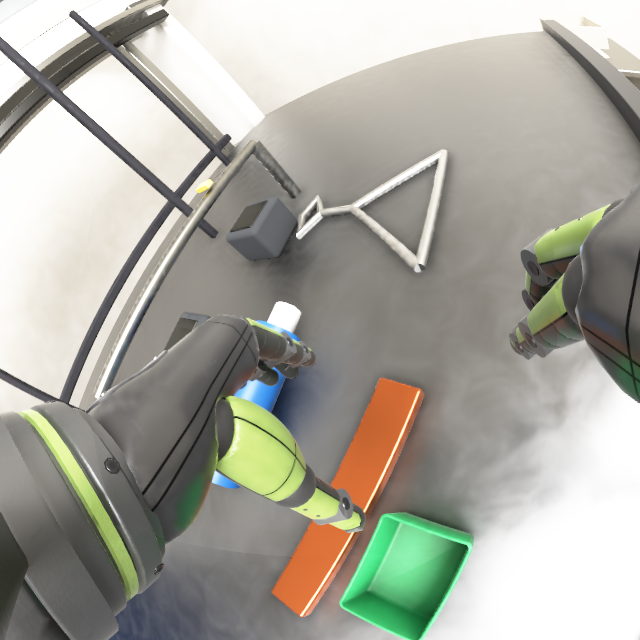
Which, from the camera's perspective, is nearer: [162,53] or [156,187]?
[156,187]

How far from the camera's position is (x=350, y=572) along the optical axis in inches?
8.94

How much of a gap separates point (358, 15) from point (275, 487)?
3.36m

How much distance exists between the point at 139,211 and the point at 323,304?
3544mm

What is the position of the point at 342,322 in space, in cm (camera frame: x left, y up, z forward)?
(-3.0, -0.3, 39.7)

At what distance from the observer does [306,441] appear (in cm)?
33.6

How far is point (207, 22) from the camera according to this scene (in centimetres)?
206.9

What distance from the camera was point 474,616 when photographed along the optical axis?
0.477ft

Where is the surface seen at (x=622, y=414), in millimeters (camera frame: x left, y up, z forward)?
(-269, -84, 162)

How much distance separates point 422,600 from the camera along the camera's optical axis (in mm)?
177

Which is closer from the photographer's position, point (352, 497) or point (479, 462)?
point (479, 462)

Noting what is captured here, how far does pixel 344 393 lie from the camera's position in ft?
1.12

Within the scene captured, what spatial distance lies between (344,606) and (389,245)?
1.381ft

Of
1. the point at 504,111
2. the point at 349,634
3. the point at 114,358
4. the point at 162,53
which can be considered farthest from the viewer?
the point at 162,53

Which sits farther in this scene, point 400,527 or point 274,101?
point 274,101

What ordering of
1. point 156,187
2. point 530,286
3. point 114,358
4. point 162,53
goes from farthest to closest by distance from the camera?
point 162,53 → point 156,187 → point 114,358 → point 530,286

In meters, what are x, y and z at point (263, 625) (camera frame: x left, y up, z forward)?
(0.068, -0.366, 0.224)

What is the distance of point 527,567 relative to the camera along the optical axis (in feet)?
0.49

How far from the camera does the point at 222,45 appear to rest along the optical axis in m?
2.38

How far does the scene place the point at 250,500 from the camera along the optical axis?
0.33 m

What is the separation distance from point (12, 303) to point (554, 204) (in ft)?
12.46

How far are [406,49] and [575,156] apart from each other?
288.2 cm

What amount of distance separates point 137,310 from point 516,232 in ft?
1.79
